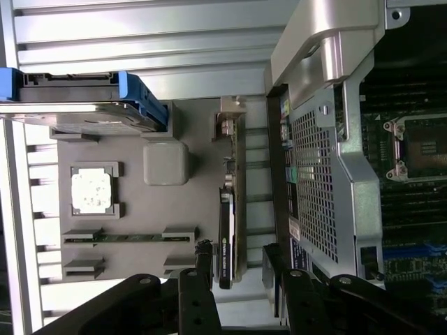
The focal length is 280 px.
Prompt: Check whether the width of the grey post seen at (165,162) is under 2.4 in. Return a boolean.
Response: True

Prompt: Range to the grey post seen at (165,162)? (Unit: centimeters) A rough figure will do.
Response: Depth: 18 cm.

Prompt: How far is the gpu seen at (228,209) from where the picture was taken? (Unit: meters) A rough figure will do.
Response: 0.25 m.

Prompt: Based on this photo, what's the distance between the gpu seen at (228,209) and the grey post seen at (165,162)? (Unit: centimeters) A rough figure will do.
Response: They're about 9 cm apart.

